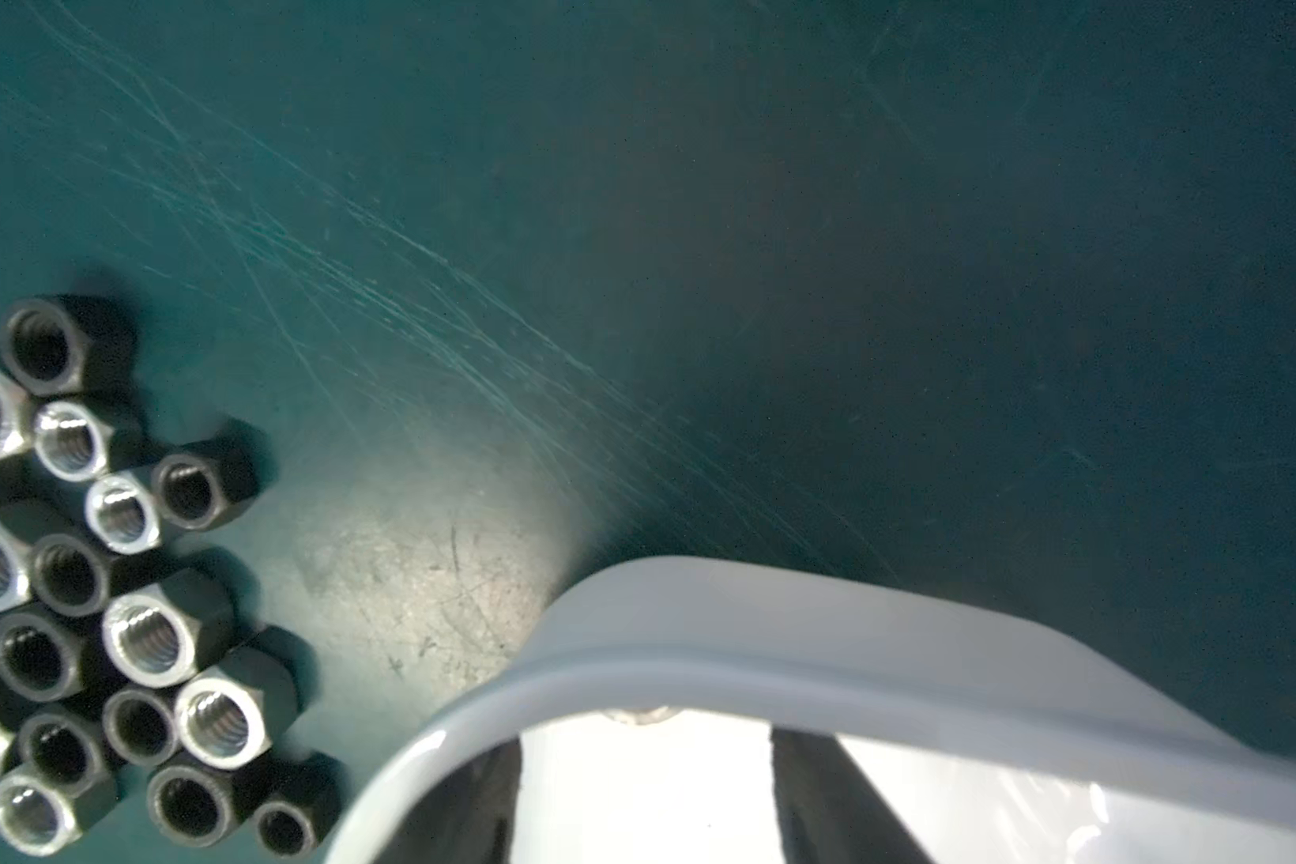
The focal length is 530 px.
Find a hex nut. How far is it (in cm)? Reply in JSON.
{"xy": [167, 627], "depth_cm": 13.3}
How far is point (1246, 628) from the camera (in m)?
0.116
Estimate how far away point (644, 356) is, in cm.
12.0
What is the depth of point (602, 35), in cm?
11.1
